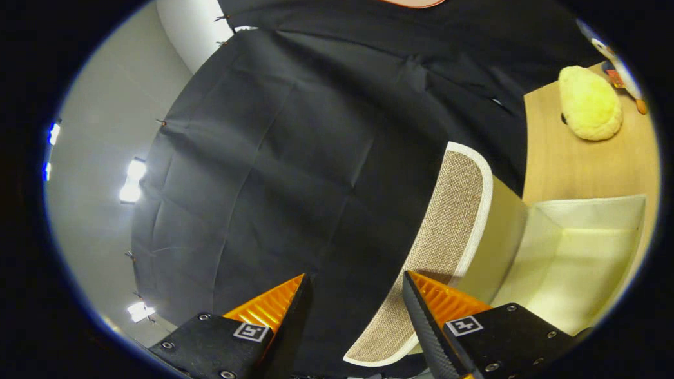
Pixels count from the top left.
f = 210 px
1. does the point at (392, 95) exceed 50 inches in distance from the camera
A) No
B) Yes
A)
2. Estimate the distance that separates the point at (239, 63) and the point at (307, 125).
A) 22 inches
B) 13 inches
A)
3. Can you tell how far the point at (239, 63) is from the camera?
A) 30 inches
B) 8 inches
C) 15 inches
A)
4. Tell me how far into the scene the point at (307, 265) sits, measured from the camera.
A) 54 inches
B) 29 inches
B)
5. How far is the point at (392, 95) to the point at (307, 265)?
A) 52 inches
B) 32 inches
B)
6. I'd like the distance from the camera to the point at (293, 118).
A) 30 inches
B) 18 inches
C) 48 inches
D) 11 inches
A)
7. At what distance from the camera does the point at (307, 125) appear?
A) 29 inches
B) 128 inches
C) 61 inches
A)
